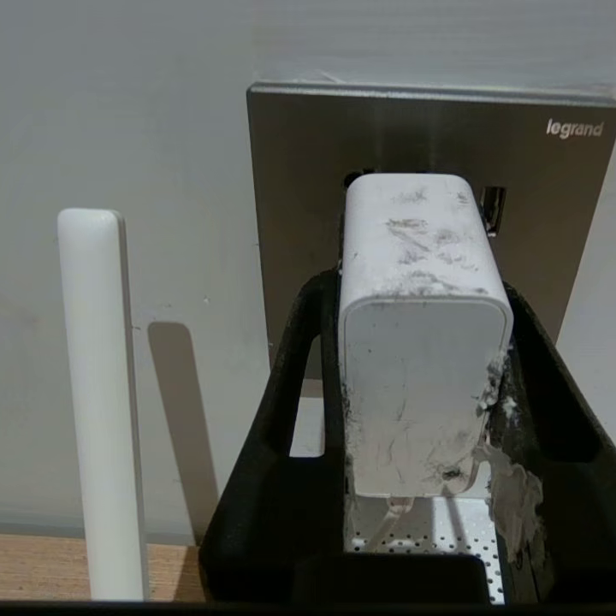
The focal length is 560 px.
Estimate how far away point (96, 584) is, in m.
0.141
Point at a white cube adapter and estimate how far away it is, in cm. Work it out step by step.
Position in the image: (423, 302)
Edges: (338, 335), (510, 335)
Size in pixels = 510 - 338 = 172 px
Actual size ≈ 2.9 cm
Distance = focal length × actual size / size in pixels = 560 × 2.9 / 172 = 9.4 cm
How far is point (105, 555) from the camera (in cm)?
13.8
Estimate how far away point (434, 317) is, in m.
0.093
